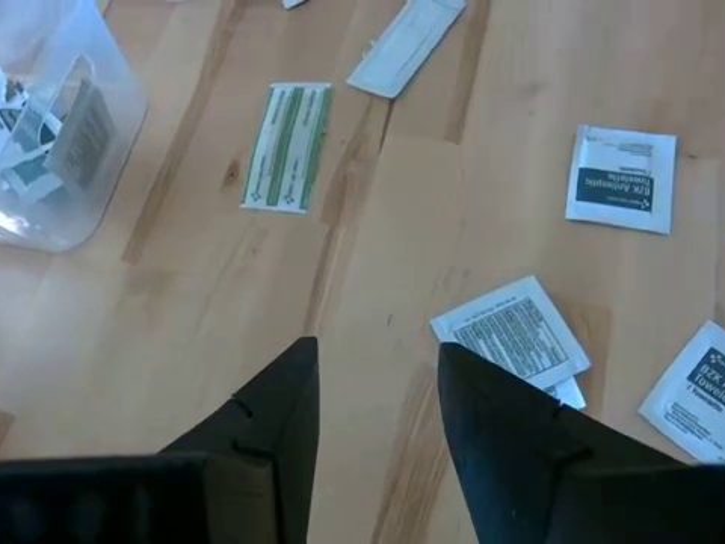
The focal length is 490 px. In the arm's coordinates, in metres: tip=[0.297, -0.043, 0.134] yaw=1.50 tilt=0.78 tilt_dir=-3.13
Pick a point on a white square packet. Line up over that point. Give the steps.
White square packet: at (514, 328)
Spot straight below the gripper: (387, 432)
Offset right in the image ≈ 0.062 m
Offset up in the image ≈ 0.045 m
Image right, in the arm's axes = (cos(yaw), sin(yaw)) = (cos(1.50), sin(1.50)) = (0.071, 0.997)
Image up, in the arm's axes = (-sin(yaw), cos(yaw)) = (-0.997, 0.071)
Move = offset right × image right + offset up × image up = 0.062 × (0.071, 0.997) + 0.045 × (-0.997, 0.071) = (-0.040, 0.065) m
Goal = tip + move = (0.297, -0.043) + (-0.040, 0.065) = (0.257, 0.022) m
Distance to move = √((-0.040)² + 0.065²) = 0.076 m
Lined up to begin with (within 0.02 m)? 0.076 ≥ 0.02, so no
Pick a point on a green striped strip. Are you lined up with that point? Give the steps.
Green striped strip: at (290, 147)
Spot straight below the gripper: (387, 432)
Offset right in the image ≈ -0.051 m
Offset up in the image ≈ 0.162 m
Image right, in the arm's axes = (cos(yaw), sin(yaw)) = (cos(1.50), sin(1.50)) = (0.071, 0.997)
Image up, in the arm's axes = (-sin(yaw), cos(yaw)) = (-0.997, 0.071)
Move = offset right × image right + offset up × image up = -0.051 × (0.071, 0.997) + 0.162 × (-0.997, 0.071) = (-0.165, -0.039) m
Goal = tip + move = (0.297, -0.043) + (-0.165, -0.039) = (0.132, -0.082) m
Distance to move = √((-0.165)² + (-0.039)²) = 0.170 m
Lined up (within 0.02 m)? 0.170 ≥ 0.02, so no
